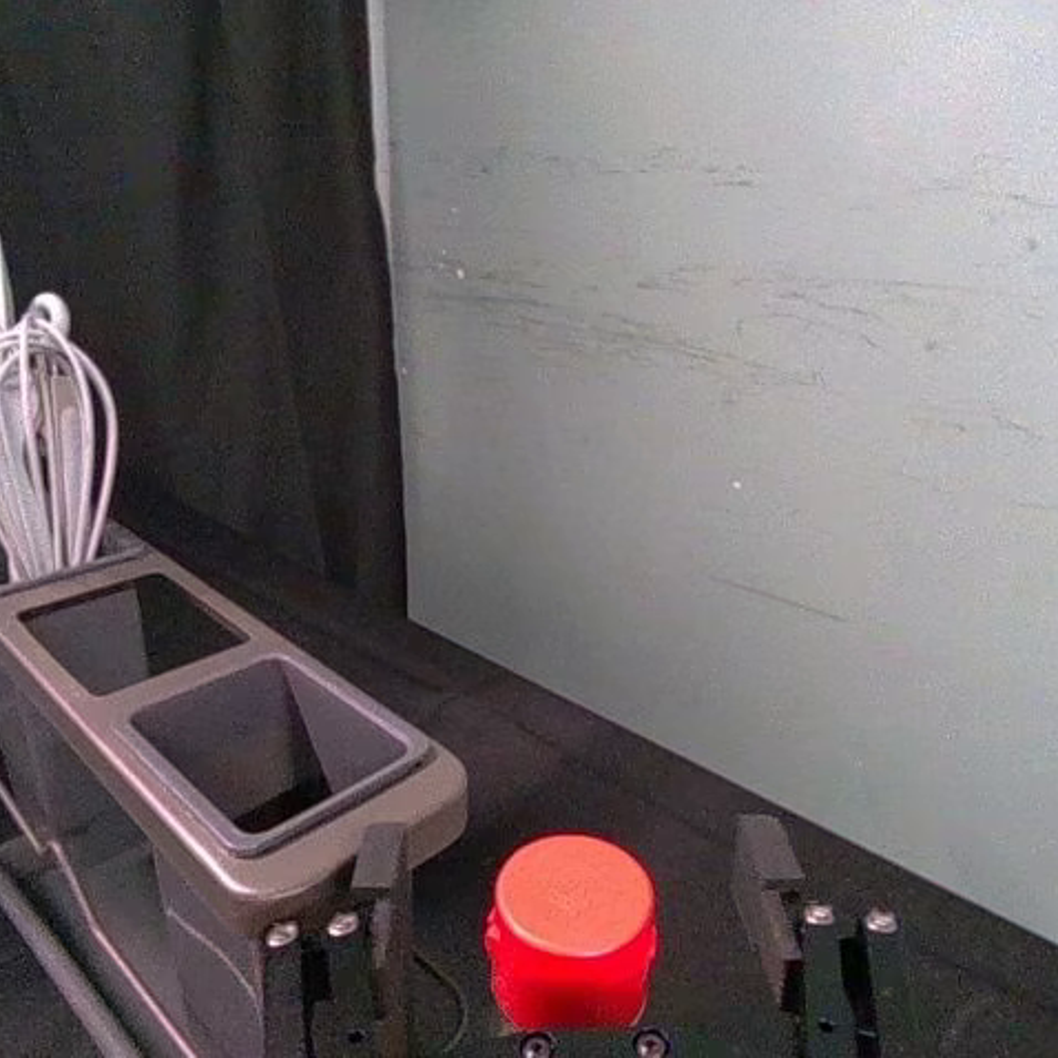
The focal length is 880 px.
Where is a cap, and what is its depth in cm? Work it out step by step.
Position in the image: (572, 921)
Opposite edges: (483, 934), (658, 930)
Apparent size = sqrt((658 - 483)^2 + (934 - 930)^2) = 175 px
Physical size ≈ 3.2 cm
Distance = focal length * physical size / apparent size = 880 * 3.2 / 175 = 16.1 cm
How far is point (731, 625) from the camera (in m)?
0.78
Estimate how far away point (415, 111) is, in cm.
84.4
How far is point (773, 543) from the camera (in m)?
0.73
